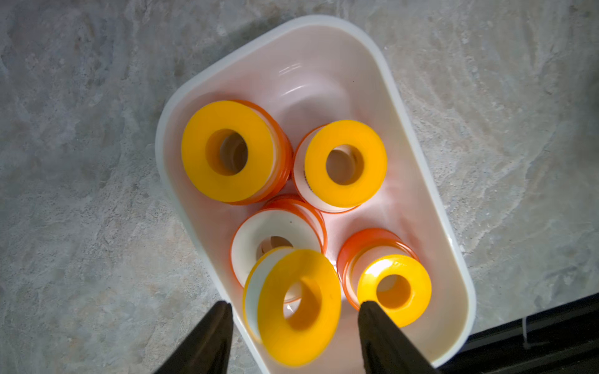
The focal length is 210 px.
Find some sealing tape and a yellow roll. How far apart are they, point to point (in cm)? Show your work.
Sealing tape: at (244, 186), depth ~ 13.5 cm
Yellow roll: at (350, 134), depth ~ 14.8 cm
Offset across the image ~ 7.9 cm
Depth offset = 14.8 - 13.5 = 1.3 cm
Straight-line distance = sqrt(offset across the image**2 + depth offset**2) = sqrt(7.9**2 + 1.3**2) = 8.0 cm
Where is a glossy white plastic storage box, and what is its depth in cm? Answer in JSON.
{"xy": [313, 72], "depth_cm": 18.1}
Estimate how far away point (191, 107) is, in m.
0.148
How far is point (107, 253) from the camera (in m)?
0.223
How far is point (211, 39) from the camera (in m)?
0.195
